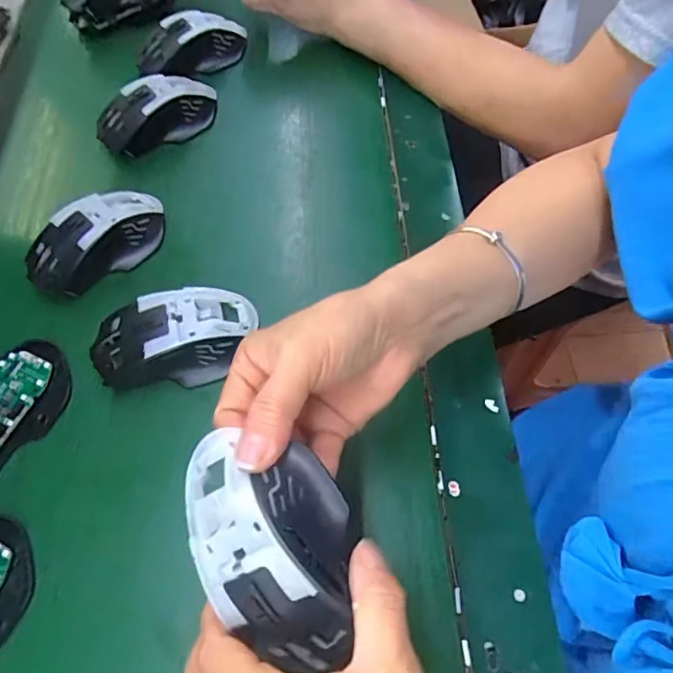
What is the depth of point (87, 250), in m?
0.41
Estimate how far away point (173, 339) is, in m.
0.36
